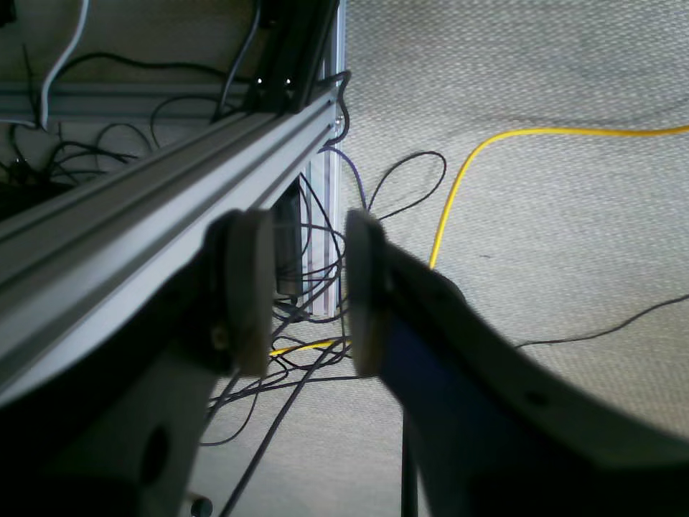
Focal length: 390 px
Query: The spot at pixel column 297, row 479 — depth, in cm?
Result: About 122.5 cm
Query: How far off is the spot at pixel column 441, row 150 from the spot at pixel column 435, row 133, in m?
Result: About 0.030 m
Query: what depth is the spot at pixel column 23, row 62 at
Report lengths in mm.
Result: About 700 mm
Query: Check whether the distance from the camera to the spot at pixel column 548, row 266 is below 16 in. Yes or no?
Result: No
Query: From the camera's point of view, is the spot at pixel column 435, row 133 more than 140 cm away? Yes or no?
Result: No
